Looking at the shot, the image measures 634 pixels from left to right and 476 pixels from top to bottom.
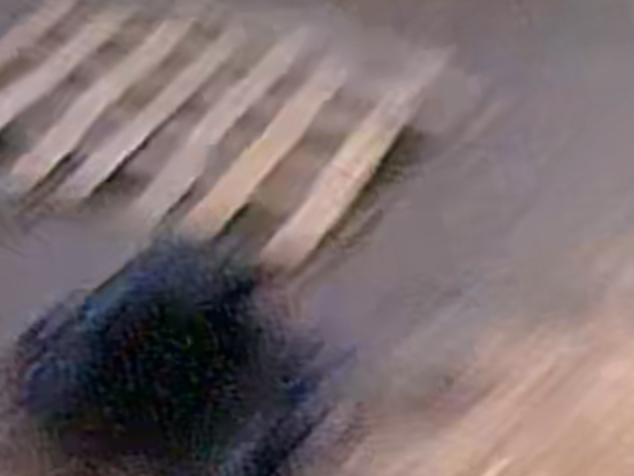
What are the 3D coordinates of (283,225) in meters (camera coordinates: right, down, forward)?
(-0.022, -0.008, 0.786)

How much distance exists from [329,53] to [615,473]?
49.4cm

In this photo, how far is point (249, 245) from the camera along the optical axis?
768 millimetres

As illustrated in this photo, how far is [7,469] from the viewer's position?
618 millimetres

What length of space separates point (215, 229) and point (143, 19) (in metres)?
0.304

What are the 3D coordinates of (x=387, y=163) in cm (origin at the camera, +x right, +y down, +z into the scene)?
(5.0, -5.2, 81.8)

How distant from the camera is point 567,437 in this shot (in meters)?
0.571

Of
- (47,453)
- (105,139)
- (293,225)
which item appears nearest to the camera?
(47,453)

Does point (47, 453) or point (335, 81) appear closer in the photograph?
point (47, 453)

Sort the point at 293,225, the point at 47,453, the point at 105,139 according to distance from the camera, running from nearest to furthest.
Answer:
the point at 47,453, the point at 293,225, the point at 105,139

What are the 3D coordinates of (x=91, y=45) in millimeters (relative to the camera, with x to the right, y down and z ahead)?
(-185, -158, 992)

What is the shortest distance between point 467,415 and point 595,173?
24.3cm

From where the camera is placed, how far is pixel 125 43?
989 millimetres

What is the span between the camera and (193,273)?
743 millimetres

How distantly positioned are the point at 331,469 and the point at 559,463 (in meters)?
0.130

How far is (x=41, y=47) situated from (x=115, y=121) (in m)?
0.134

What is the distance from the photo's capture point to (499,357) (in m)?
0.677

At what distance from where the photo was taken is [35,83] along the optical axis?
955 millimetres

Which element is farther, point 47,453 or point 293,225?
point 293,225

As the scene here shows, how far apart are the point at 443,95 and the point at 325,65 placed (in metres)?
0.110

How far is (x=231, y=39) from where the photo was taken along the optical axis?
97.6cm

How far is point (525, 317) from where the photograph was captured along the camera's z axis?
70.0 centimetres

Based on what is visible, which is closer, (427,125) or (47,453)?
(47,453)
